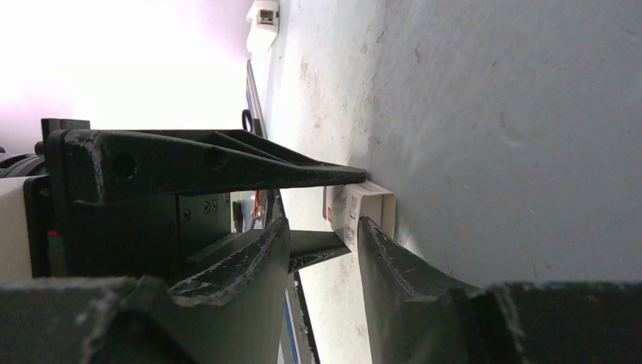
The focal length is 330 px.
Input: What's the camera's distance to the spot at (434, 121)? Roughly is fine. Tell me briefly.
Output: 0.12 m or so.
Input: I'd like the distance from the camera to the spot at (92, 60). Roughly is fine. Tell me briefly.
Output: Its depth is about 0.63 m.
Input: Which of these is closer to the viewer: the spot at (340, 37) or the spot at (468, 72)? Tell me briefly.
Output: That would be the spot at (468, 72).
Input: For this photo, is the spot at (346, 164) or the spot at (207, 23) closer to the camera? Tell me briefly.
Output: Pretty sure it's the spot at (346, 164).
Input: How far is the spot at (434, 121) located from the spot at (216, 32)? Roughly is fine. Tell me briefly.
Output: Just about 0.65 m.
